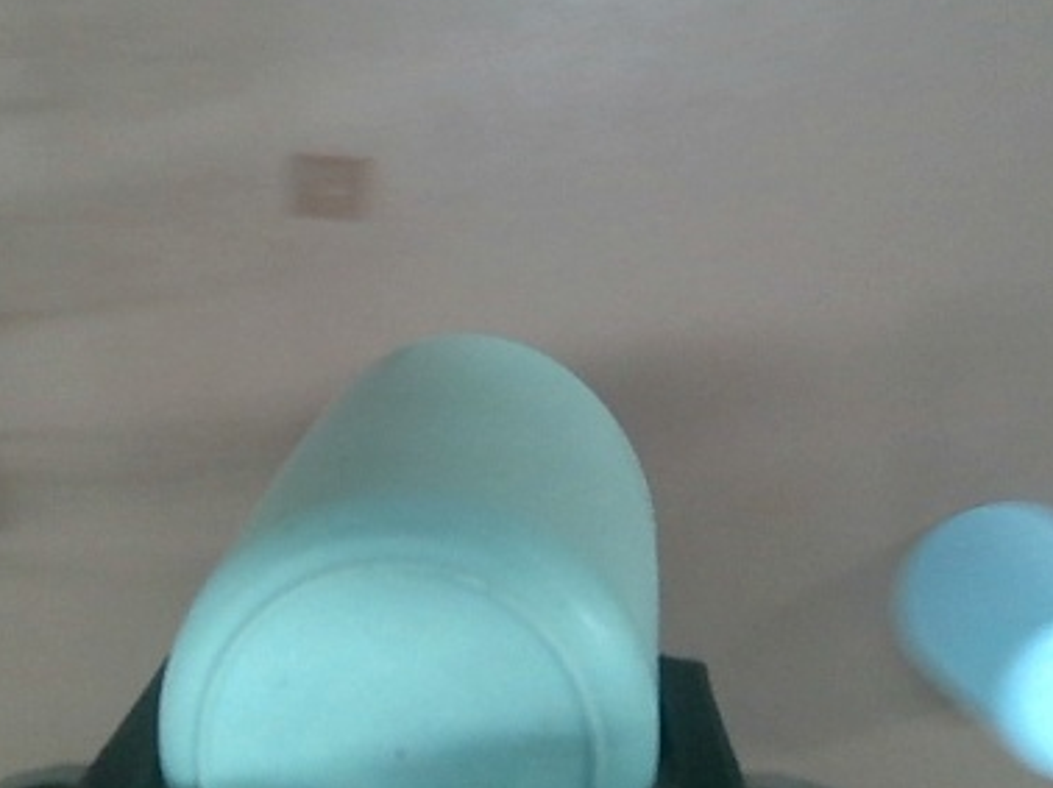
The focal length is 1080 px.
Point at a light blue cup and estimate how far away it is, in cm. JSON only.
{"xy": [410, 689], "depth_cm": 11.4}
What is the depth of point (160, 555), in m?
0.423
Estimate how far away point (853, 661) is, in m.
0.417
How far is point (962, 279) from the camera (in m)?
0.395
